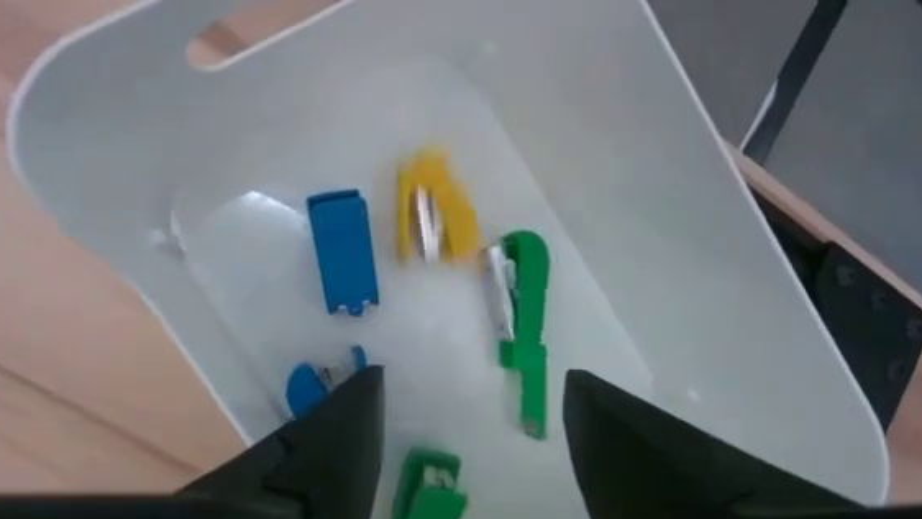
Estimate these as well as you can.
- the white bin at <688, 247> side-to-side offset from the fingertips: Right 66 millimeters.
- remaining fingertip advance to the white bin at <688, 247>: 55 millimeters.
